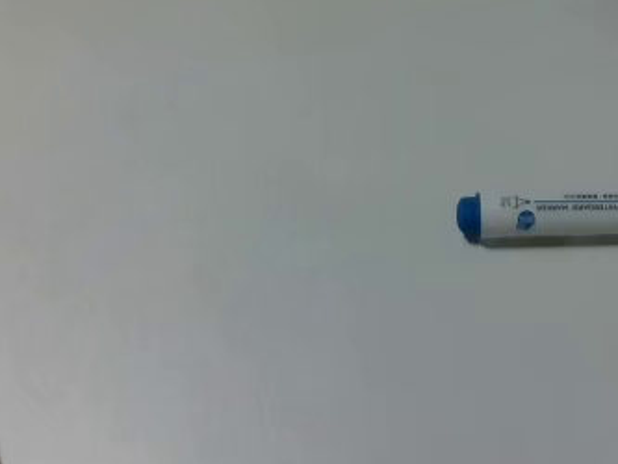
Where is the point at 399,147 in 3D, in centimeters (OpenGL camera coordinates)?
(3.3, 3.1, -41.1)

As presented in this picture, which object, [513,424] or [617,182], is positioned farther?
[617,182]

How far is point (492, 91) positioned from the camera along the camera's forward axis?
1.379 ft

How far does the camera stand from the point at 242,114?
0.425 meters

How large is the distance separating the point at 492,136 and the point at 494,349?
0.282ft

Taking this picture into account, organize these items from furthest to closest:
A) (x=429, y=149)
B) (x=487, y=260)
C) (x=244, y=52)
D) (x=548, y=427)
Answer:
(x=244, y=52), (x=429, y=149), (x=487, y=260), (x=548, y=427)

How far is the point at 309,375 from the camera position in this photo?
1.207ft

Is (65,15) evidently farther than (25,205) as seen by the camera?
Yes

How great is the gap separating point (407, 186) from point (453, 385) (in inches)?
3.06

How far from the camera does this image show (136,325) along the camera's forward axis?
0.383m

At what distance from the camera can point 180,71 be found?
0.438m

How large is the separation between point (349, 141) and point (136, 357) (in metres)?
0.108

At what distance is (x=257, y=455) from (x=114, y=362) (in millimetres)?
58

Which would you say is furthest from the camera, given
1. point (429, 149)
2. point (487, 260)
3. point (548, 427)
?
point (429, 149)

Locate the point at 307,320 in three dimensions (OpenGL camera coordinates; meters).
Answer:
(-0.001, -0.029, -0.378)

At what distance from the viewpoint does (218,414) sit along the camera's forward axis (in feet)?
1.195

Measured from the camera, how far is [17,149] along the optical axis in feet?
1.397

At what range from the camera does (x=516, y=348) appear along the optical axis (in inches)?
14.40

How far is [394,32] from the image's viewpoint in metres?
0.439

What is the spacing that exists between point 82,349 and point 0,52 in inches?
5.35

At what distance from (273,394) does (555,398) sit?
3.54 inches

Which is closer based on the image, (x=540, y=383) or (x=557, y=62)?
(x=540, y=383)

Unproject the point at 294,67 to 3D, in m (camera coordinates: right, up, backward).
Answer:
(-0.006, 0.063, -0.434)
